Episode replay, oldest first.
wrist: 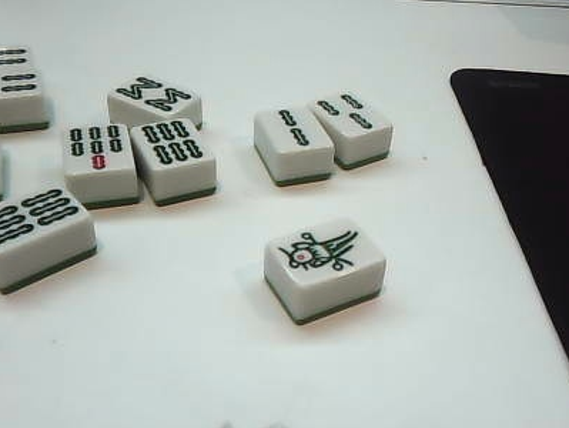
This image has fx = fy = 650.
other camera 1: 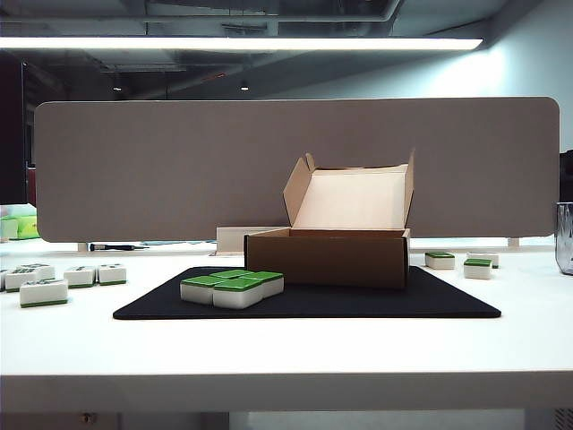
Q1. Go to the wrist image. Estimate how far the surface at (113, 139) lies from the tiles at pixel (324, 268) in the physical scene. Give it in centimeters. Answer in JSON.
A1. {"result_cm": 13.7}

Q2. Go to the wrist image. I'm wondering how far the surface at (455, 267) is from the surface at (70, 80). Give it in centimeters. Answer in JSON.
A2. {"result_cm": 27.2}

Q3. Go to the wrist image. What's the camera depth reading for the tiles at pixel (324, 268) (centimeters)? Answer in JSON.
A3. {"result_cm": 26.5}

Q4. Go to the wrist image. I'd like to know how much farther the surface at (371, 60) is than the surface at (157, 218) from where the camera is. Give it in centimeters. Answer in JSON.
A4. {"result_cm": 15.3}

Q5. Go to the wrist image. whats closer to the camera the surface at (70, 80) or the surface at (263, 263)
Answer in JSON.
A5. {"result": "surface at (263, 263)"}

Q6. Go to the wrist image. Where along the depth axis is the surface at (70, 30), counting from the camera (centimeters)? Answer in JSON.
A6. {"result_cm": 47.7}

